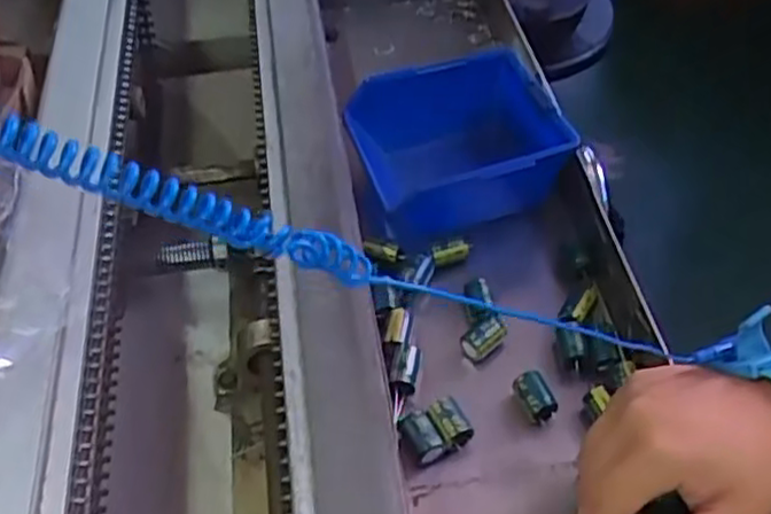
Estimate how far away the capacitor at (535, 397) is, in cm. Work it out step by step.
Edge pixels: (522, 373), (548, 420)
Real span ≈ 3.0 cm
Span in the image = √((548 − 522)² + (420 − 373)²) = 54 px
Focal length ≈ 800 px
Depth = focal length × real span / span in the image = 800 × 3.0 / 54 = 44.4 cm
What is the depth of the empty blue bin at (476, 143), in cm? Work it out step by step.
Edge pixels: (369, 178), (567, 120)
Real span ≈ 13.7 cm
Span in the image = √((567 − 369)² + (178 − 120)²) = 206 px
Depth = focal length × real span / span in the image = 800 × 13.7 / 206 = 53.2 cm
